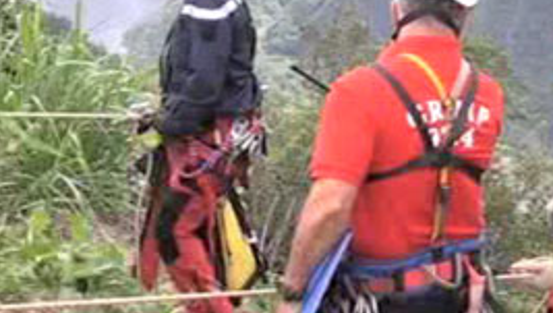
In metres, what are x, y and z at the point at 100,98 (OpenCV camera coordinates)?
(-0.94, -0.31, 6.91)

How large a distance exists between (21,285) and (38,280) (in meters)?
0.13

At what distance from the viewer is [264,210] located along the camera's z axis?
10.0 meters

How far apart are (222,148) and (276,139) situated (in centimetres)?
604

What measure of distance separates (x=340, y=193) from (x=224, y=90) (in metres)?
1.94

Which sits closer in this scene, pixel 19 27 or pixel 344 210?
pixel 344 210

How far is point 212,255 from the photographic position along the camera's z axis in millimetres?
5720

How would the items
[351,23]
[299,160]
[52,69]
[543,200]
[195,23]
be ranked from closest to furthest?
[195,23] → [52,69] → [299,160] → [543,200] → [351,23]

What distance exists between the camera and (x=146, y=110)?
5.66 m

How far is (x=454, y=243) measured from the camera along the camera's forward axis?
3992 mm

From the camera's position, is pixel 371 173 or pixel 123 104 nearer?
pixel 371 173

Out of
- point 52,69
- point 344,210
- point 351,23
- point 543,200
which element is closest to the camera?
point 344,210

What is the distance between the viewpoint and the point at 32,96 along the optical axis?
672cm

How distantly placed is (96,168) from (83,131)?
20 centimetres

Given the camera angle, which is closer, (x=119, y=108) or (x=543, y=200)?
(x=119, y=108)

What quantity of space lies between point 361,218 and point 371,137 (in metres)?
0.33

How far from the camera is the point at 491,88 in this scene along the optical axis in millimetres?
4021

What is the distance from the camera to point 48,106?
6756mm

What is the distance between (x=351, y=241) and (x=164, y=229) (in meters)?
1.78

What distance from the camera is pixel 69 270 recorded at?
17.5 feet

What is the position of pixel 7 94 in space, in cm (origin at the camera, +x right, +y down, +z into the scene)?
(-137, -31, 662)

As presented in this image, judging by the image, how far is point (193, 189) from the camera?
553cm

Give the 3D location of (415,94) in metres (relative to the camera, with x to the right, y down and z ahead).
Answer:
(0.42, -0.19, 3.78)
